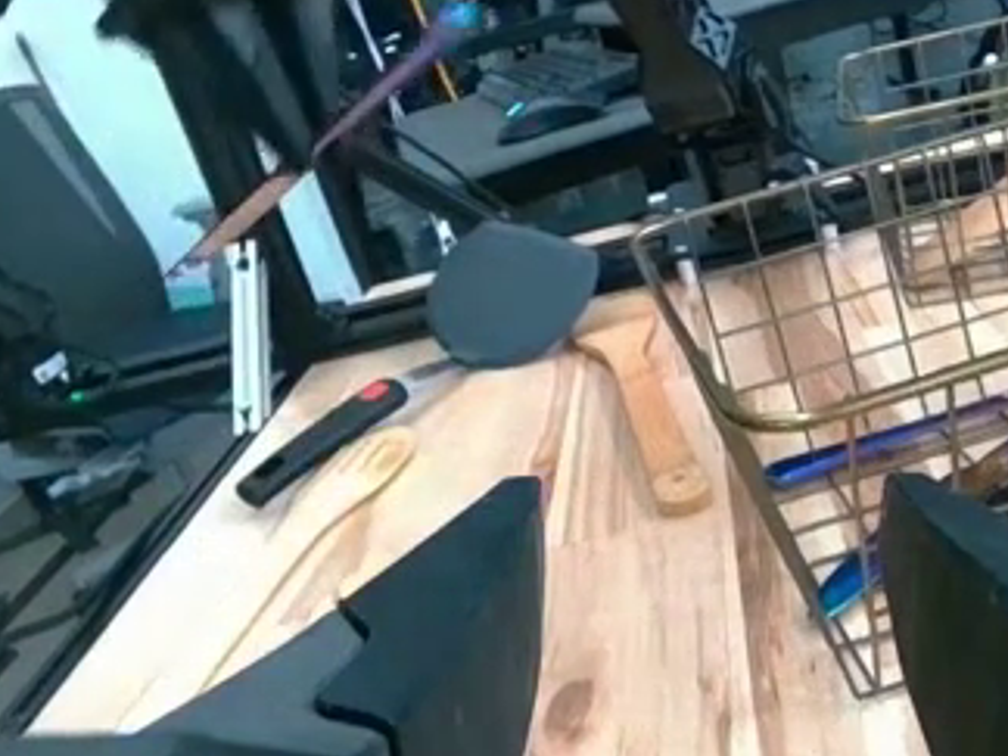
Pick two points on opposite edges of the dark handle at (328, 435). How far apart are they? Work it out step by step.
Physical span ≈ 11.5 cm
Edge pixels: (243, 495), (401, 384)
Apparent span = sqrt((401 - 243)^2 + (495 - 384)^2) = 193 px
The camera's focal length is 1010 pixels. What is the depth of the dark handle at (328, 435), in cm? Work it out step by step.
Depth = focal length * physical span / apparent span = 1010 * 11.5 / 193 = 60.2 cm
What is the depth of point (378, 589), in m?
0.076
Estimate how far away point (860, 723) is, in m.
0.317
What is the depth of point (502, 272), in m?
0.713
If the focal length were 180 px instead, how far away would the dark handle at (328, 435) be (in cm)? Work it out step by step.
Depth = focal length * physical span / apparent span = 180 * 11.5 / 193 = 10.7 cm
